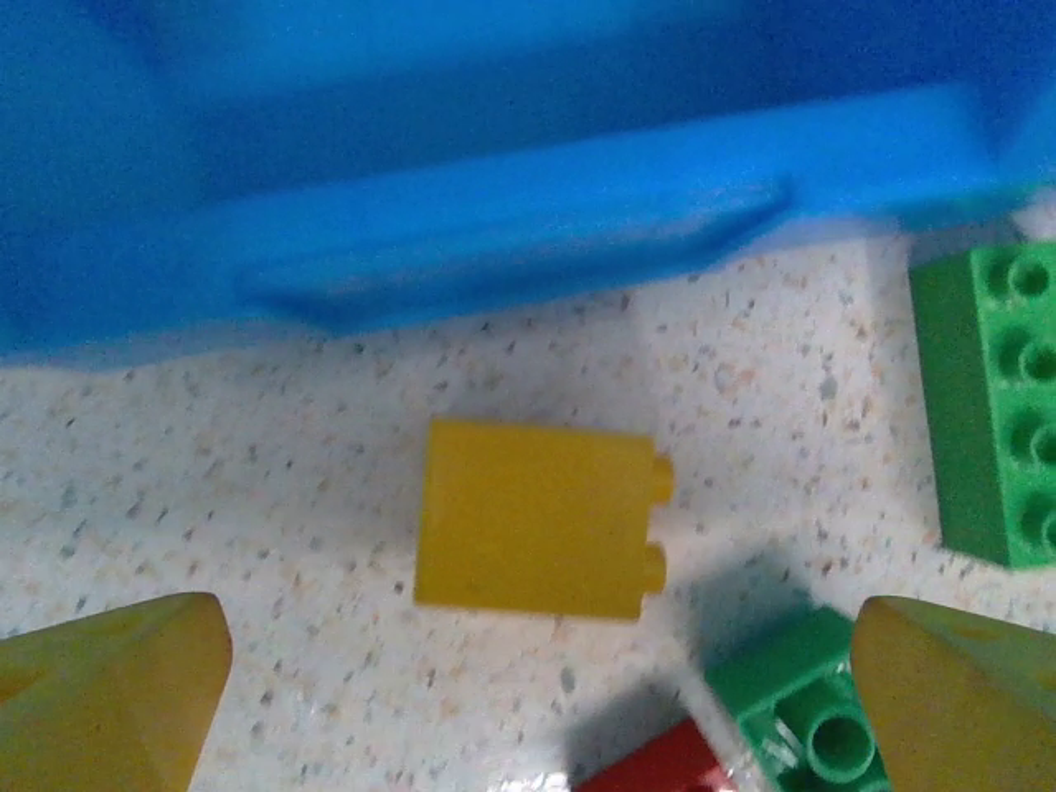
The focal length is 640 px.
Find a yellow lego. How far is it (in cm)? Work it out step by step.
Pixel: (533, 510)
Edge pixels: (422, 510), (646, 528)
Size in the image = √((646 − 422)² + (528 − 510)²) = 225 px
Physical size ≈ 3.8 cm
Distance from the camera = focal length × physical size / size in the image = 640 × 3.8 / 225 = 10.8 cm
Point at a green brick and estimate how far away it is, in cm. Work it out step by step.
Pixel: (984, 304)
Edge pixels: (983, 249), (983, 558)
Size in the image = 558 − 249 = 309 px
Physical size ≈ 6.2 cm
Distance from the camera = focal length × physical size / size in the image = 640 × 6.2 / 309 = 12.8 cm
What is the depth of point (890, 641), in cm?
8.3
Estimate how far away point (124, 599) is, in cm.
13.5
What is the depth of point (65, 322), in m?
0.081
